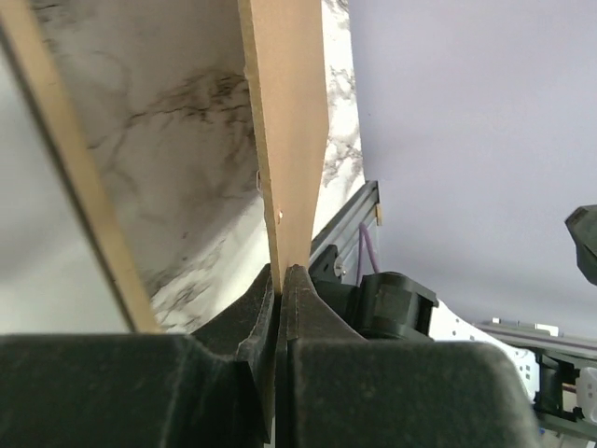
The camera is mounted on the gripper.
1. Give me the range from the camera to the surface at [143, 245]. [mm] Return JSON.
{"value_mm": 248}
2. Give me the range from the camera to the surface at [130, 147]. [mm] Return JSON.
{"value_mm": 234}
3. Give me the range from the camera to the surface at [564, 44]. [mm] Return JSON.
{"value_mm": 475}
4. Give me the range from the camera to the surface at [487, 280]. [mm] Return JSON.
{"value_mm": 673}
